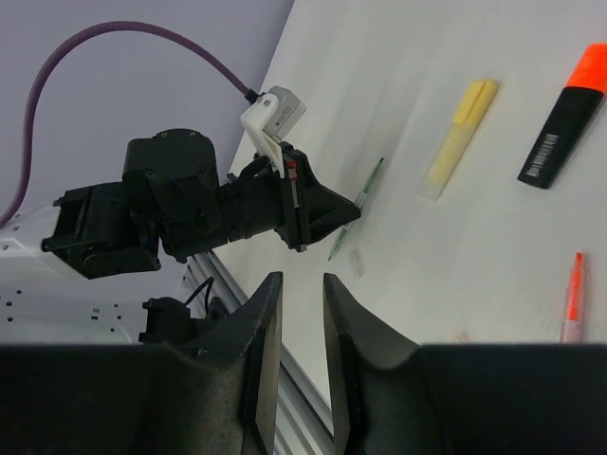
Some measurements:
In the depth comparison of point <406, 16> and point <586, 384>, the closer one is point <586, 384>.
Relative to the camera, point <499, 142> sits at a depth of 0.317 meters.
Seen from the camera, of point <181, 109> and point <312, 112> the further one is point <181, 109>.
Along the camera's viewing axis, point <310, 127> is 0.580 meters out.
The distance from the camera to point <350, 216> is 0.424 meters.
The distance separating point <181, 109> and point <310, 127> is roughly 0.326 meters.
